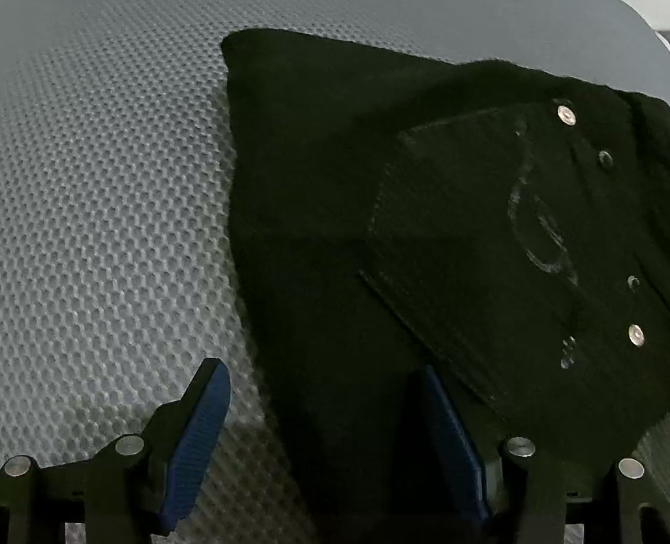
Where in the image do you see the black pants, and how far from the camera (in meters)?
(386, 226), 0.139 meters

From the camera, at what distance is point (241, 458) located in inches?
5.15

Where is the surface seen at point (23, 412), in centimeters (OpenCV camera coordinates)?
(-12.0, 5.6, 11.4)

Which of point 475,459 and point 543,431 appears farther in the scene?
point 543,431

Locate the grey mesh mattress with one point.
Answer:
(27, 211)

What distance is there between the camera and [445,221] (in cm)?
14.1

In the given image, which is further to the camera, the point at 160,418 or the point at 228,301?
the point at 228,301

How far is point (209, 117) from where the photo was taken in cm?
17.5

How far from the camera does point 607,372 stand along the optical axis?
138mm

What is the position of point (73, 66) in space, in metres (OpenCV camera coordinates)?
(-0.148, -0.116, 0.170)

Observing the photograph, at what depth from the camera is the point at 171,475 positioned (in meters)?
0.074

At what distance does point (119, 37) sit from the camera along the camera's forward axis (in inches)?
7.18

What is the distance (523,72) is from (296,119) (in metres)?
0.115

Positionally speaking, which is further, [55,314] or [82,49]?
[82,49]

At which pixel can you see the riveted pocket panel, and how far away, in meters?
(536, 238), 0.147 meters

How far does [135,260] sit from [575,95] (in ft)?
0.728

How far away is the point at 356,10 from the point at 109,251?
0.712 ft

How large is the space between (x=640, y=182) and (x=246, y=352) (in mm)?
214

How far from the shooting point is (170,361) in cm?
13.8

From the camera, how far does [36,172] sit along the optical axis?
0.146m
